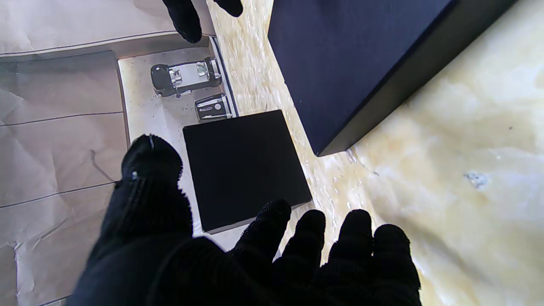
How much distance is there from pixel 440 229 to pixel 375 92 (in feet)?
0.307

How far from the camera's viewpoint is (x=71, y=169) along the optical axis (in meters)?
0.584

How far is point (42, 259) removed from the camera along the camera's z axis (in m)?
0.489

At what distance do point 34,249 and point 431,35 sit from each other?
0.741 meters

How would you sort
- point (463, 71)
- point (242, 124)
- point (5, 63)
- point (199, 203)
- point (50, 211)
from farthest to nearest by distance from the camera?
point (5, 63), point (50, 211), point (242, 124), point (199, 203), point (463, 71)

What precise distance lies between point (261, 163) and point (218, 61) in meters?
0.638

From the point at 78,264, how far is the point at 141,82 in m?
0.540

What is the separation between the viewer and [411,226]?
0.529 ft

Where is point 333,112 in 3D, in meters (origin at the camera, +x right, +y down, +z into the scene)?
(0.045, -0.031, 0.165)

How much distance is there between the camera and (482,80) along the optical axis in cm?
10.3

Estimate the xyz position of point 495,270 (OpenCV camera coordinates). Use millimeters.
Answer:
(114, 57, 115)

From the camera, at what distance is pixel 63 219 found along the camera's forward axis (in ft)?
1.742

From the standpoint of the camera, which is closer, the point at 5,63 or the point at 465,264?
the point at 465,264

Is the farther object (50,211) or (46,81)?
(46,81)

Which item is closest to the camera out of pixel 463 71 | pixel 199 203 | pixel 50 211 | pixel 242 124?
pixel 463 71

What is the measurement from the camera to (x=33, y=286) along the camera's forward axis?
18.38 inches

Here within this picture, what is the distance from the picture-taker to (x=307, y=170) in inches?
12.37

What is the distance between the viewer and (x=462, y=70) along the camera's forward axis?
0.362 feet

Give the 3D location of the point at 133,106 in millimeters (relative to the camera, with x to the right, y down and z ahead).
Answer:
(-425, -156, 720)

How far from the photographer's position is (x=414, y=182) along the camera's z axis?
151 millimetres

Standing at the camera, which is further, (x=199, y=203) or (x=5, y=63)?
(x=5, y=63)

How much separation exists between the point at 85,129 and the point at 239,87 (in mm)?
445

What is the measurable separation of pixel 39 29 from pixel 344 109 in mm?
1009
